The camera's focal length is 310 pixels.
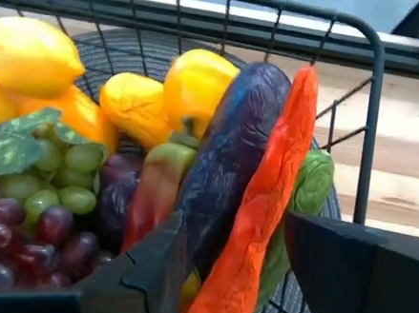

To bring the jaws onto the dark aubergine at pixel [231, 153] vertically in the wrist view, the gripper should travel 0.014 metres up.
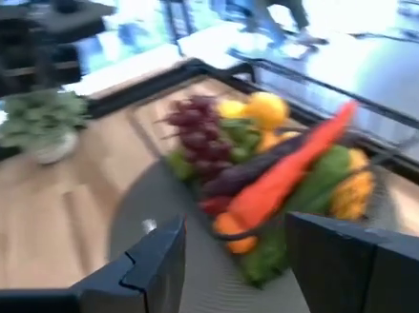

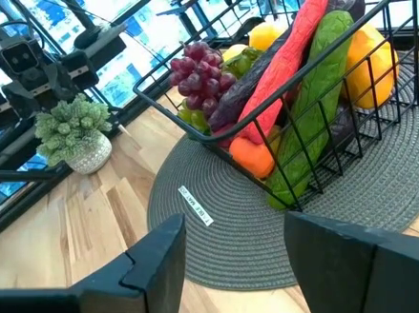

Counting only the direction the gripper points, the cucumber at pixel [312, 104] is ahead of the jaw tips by 0.141 metres.
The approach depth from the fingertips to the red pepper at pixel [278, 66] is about 0.162 metres.
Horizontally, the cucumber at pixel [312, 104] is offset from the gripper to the right.
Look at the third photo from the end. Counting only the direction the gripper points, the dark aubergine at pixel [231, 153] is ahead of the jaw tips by 0.040 metres.
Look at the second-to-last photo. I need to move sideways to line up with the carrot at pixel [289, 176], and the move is 0.061 metres right.
